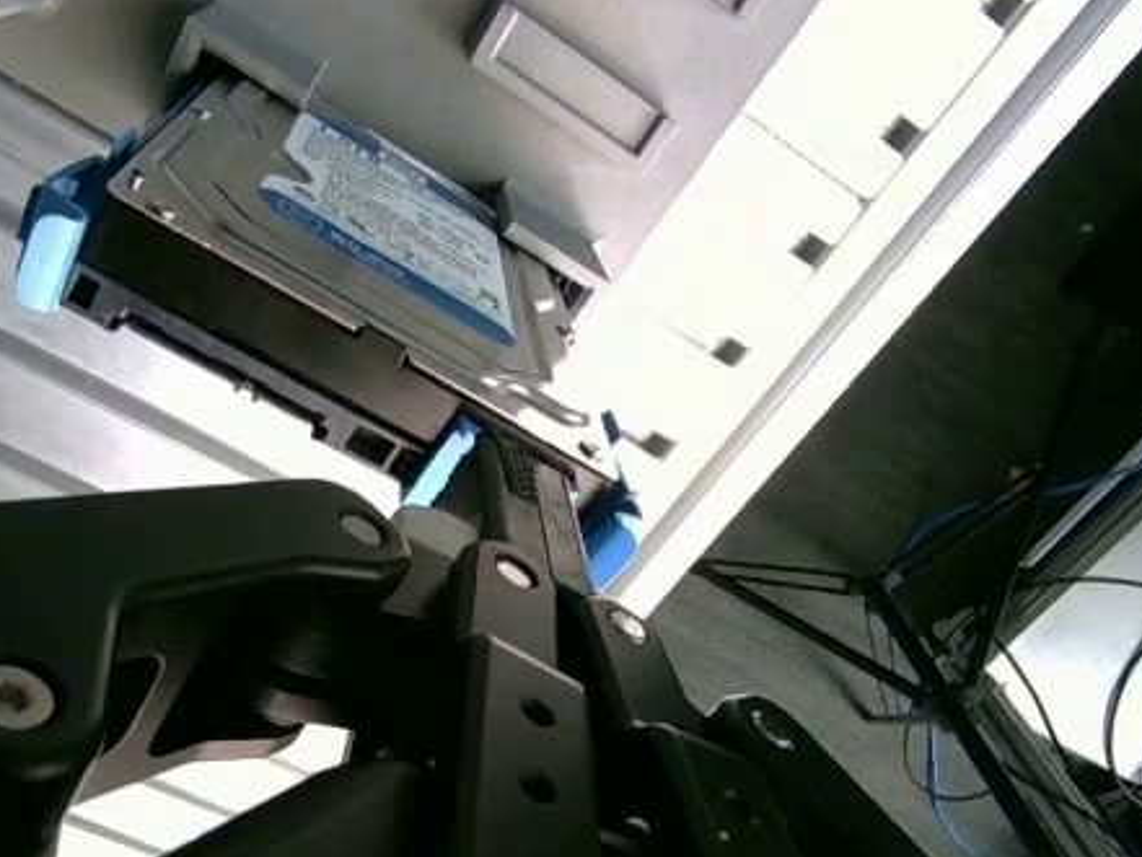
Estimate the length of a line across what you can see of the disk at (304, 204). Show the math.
Actual size ~ 9.5 cm
Endpoints: (162, 127), (566, 348)
Apparent size = sqrt((566 - 162)**2 + (348 - 127)**2) = 460 px
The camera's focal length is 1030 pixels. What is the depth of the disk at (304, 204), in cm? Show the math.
Distance = focal length * actual size / apparent size = 1030 * 9.5 / 460 = 21.3 cm
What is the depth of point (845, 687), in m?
1.526
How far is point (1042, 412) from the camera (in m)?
1.236
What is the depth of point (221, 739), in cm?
11.0
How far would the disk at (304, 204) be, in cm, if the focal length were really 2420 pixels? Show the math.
Distance = focal length * actual size / apparent size = 2420 * 9.5 / 460 = 50.0 cm
